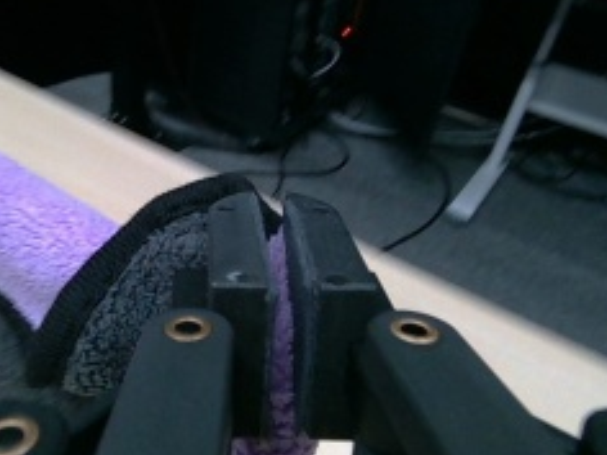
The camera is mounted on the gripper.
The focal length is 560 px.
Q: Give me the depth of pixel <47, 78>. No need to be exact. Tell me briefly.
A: Relative to the camera, pixel <47, 78> sits at a depth of 151 centimeters.
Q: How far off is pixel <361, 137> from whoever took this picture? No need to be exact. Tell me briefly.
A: The range from the camera to pixel <361, 137> is 213 centimeters.
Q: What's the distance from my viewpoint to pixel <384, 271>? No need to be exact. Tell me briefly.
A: Pixel <384, 271> lies at roughly 46 centimeters from the camera.
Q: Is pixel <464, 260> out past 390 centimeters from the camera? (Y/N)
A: N.
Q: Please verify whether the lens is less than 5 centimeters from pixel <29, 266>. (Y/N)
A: N.
